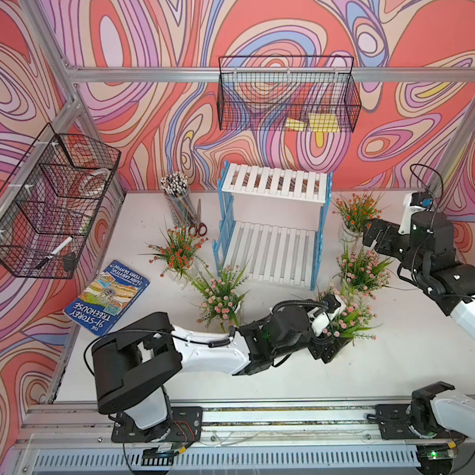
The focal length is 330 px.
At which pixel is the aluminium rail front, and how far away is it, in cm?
(344, 437), 74.0 cm
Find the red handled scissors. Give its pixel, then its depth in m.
(199, 229), 1.114 m
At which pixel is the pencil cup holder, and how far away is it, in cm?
(174, 185), 98.6 cm
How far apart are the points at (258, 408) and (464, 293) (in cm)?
53.6
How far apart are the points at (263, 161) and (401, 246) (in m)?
0.648
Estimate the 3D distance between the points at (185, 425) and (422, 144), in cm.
110.6
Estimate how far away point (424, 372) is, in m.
0.829
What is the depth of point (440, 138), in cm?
111.2
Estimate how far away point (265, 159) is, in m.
1.168
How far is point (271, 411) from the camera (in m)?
0.768
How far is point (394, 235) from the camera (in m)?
0.679
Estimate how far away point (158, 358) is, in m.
0.484
